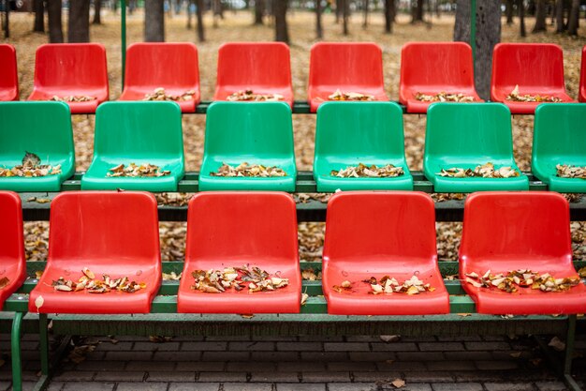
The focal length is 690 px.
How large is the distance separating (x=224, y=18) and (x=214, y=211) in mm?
8961

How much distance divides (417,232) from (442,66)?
7.45 ft

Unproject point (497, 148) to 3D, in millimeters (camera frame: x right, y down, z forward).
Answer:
(1374, -314, 4637)

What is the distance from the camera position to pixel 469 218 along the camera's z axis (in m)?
3.56

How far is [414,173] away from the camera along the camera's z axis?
4.65 meters

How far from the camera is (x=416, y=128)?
28.7 ft

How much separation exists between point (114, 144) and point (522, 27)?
3723 mm

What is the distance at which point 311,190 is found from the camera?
14.0ft

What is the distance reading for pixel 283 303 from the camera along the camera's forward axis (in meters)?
3.17

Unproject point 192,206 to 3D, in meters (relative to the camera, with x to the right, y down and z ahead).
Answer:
(-0.51, 0.06, 3.51)

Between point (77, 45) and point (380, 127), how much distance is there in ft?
8.35

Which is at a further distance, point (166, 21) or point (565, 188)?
point (166, 21)

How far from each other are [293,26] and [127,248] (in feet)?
24.4

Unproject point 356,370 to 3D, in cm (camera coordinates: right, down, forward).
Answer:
(33, 92, 362)

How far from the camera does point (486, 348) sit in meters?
3.89

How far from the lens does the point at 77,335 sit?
3.80 metres

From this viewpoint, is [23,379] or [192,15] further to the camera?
[192,15]

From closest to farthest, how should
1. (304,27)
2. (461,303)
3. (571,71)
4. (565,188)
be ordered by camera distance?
(461,303)
(565,188)
(571,71)
(304,27)

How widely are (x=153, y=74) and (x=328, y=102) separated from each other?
1.68 m

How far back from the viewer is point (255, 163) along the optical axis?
14.9 ft

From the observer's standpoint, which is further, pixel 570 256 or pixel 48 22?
pixel 48 22

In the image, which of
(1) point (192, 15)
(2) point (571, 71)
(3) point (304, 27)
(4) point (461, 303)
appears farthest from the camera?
(1) point (192, 15)

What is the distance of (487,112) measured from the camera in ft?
14.9
